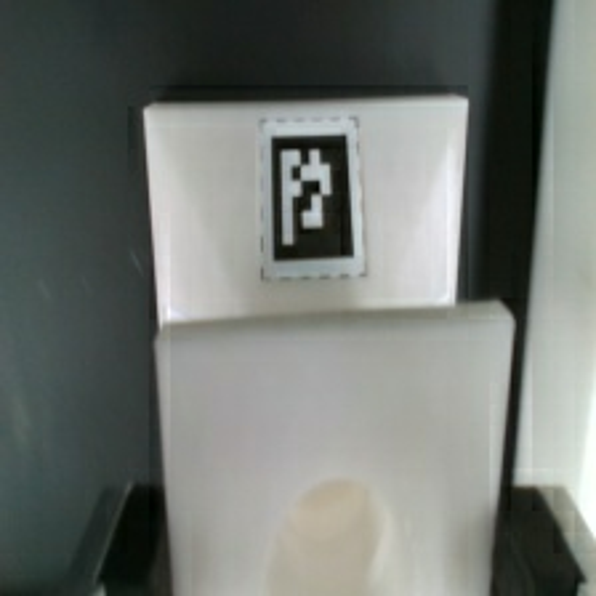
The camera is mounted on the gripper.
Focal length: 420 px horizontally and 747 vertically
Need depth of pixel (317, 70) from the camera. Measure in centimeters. about 12.0cm
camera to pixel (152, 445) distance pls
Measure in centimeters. about 13.6cm
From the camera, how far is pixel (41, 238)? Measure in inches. about 4.8in
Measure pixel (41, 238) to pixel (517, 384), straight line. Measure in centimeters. about 15.1cm
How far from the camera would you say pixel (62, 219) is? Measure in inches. about 4.8in
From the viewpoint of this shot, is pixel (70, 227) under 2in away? no
